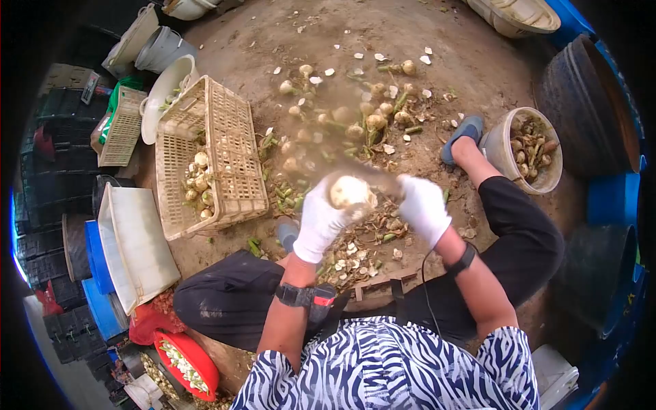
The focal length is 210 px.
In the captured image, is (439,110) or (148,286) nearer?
(439,110)

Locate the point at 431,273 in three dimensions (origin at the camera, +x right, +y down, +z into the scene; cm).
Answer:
(33.9, 19.4, 65.6)

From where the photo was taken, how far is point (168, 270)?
0.838m

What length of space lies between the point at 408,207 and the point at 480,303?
217 millimetres

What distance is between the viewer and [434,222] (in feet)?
1.059

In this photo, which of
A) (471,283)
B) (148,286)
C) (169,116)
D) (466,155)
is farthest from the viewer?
(148,286)

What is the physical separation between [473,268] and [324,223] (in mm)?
266

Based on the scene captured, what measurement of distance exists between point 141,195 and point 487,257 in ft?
5.210

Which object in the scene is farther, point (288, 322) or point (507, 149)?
point (507, 149)

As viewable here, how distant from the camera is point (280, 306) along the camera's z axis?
32.3 centimetres

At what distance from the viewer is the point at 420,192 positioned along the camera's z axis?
0.329 m

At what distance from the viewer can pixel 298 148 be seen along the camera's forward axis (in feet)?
2.387

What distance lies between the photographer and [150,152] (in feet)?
3.091

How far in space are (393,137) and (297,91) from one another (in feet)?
1.326

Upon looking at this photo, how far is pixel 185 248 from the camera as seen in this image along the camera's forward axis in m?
0.911

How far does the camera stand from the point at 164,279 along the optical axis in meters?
0.832

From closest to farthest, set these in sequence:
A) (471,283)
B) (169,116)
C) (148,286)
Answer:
1. (471,283)
2. (169,116)
3. (148,286)

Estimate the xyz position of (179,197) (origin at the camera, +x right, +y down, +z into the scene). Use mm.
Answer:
(-616, -80, 676)

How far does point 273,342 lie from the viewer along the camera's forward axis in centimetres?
30.8

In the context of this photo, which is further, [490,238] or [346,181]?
[490,238]

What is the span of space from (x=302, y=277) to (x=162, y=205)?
0.661m

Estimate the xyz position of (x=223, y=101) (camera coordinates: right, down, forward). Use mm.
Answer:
(-390, -408, 586)

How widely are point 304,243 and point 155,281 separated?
104.8cm
